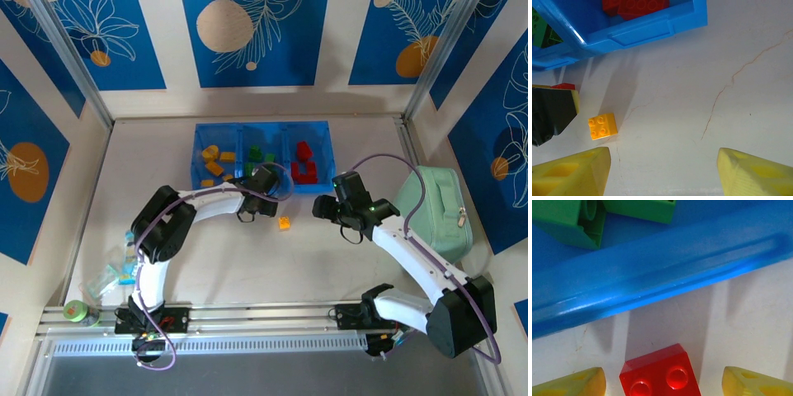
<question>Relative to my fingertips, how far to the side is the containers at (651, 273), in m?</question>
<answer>left 0.004 metres</answer>
